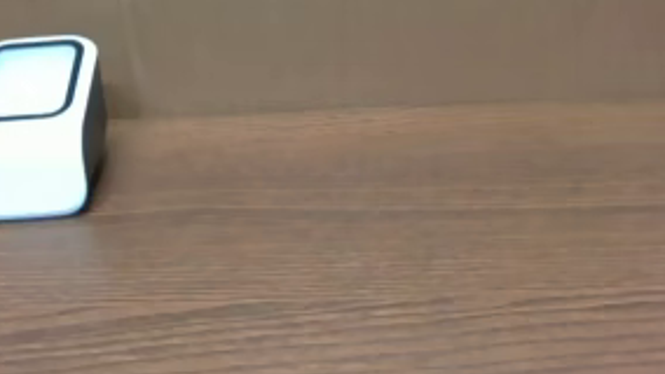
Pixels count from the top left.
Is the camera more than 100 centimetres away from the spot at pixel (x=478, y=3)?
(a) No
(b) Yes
(a) No
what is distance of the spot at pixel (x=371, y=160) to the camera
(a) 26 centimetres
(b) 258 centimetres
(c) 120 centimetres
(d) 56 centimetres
(d) 56 centimetres
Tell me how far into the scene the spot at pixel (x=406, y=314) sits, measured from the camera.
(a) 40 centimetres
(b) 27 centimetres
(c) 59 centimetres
(a) 40 centimetres
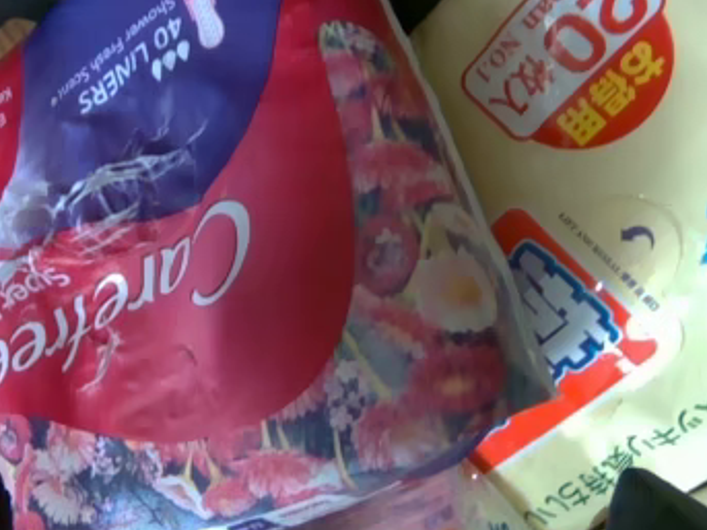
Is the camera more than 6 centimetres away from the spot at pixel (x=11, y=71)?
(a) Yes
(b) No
(a) Yes
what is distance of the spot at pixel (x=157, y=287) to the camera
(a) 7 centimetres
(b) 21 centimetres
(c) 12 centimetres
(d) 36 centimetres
(c) 12 centimetres
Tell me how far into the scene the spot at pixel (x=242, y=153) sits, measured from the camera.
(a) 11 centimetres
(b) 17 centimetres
(a) 11 centimetres
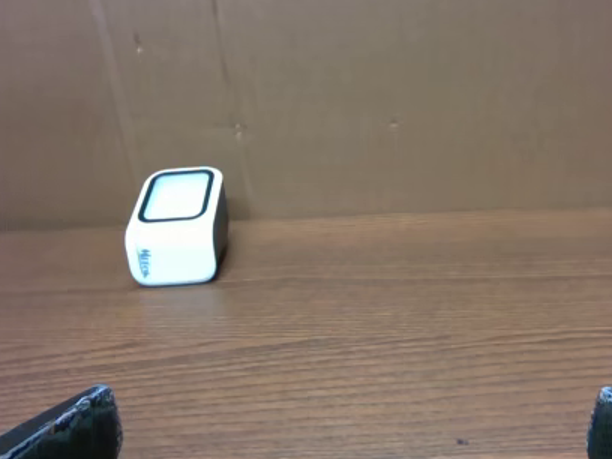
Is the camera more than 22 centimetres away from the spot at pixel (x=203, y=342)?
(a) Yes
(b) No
(a) Yes
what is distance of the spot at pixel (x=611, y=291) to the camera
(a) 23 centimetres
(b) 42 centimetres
(b) 42 centimetres
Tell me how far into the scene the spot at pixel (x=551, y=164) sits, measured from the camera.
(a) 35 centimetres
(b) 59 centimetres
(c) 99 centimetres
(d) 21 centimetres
(b) 59 centimetres
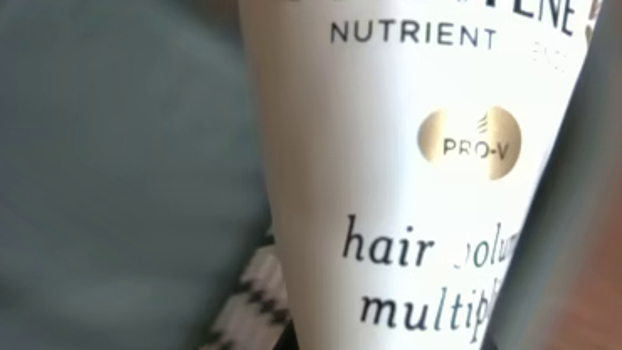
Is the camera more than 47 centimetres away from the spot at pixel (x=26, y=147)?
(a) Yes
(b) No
(b) No
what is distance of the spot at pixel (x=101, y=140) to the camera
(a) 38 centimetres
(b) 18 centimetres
(a) 38 centimetres
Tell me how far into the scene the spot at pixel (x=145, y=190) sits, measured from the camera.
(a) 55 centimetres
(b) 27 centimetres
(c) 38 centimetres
(c) 38 centimetres
